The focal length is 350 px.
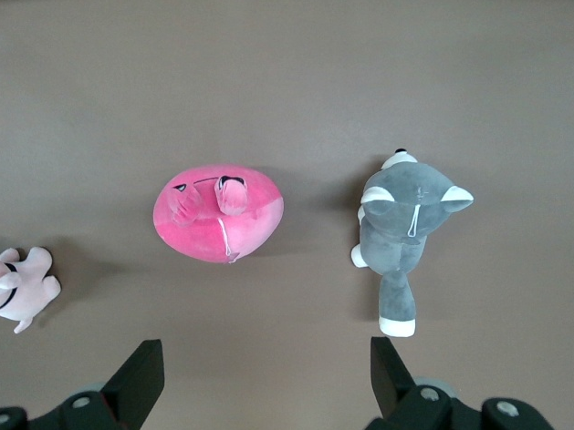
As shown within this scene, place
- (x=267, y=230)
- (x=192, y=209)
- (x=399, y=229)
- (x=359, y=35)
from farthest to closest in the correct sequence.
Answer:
(x=359, y=35)
(x=267, y=230)
(x=399, y=229)
(x=192, y=209)

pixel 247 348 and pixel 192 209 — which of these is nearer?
pixel 192 209

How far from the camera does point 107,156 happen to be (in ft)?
1.97

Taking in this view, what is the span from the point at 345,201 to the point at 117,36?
0.46m

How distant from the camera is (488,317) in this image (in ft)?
2.03

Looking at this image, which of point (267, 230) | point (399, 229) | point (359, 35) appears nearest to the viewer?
point (399, 229)

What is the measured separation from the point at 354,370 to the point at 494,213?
36.9 cm

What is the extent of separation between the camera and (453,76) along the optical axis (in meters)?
0.57

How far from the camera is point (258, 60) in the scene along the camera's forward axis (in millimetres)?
573

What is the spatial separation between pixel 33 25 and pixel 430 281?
78.8cm

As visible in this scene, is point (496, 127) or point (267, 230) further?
point (496, 127)

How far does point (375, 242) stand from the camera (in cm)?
52.5

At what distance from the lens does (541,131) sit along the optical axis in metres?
0.57

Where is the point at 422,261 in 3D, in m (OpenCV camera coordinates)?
(0.236, 0.080, 0.608)

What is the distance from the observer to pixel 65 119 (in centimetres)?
59.3

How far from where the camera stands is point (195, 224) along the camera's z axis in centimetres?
46.8

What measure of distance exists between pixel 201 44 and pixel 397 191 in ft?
1.29

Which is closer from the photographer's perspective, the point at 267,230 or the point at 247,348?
the point at 267,230

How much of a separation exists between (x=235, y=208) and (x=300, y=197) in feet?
0.64

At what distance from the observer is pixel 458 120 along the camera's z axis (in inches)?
22.71

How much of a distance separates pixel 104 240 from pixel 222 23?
41.7 centimetres

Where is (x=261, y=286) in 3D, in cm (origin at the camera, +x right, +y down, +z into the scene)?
(-4.5, 12.6, 62.1)

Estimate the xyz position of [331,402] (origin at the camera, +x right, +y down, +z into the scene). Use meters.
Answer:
(0.082, 0.346, 0.645)
